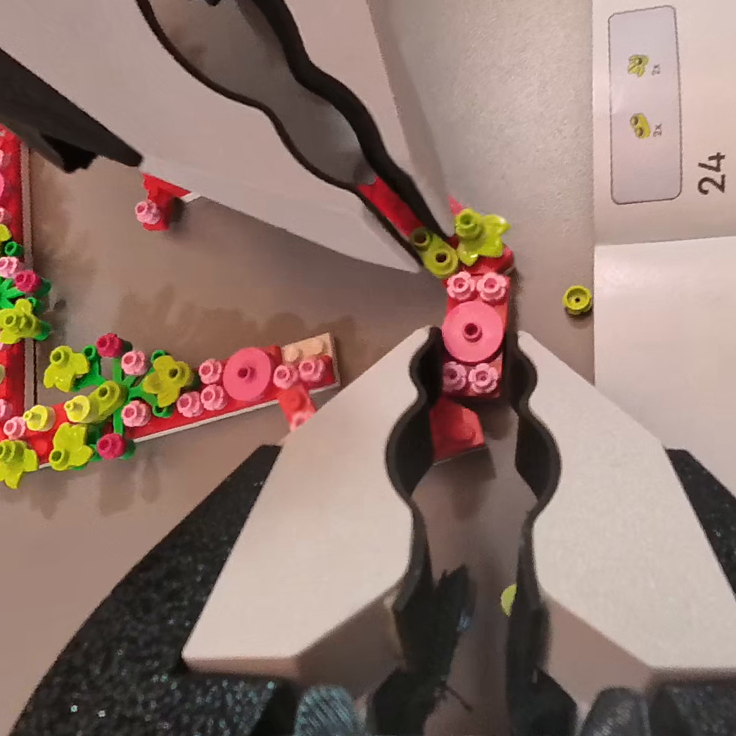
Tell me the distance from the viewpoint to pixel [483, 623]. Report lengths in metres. Looks like 0.138 m.
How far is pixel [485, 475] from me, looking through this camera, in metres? I'd say 0.146 m.
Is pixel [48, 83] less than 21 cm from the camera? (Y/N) Y
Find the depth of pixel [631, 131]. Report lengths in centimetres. Depth: 14.1 cm.
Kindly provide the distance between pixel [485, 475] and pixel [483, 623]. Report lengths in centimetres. Roughly 3.7 cm.
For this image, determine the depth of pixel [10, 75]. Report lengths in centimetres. Around 11.4 cm.
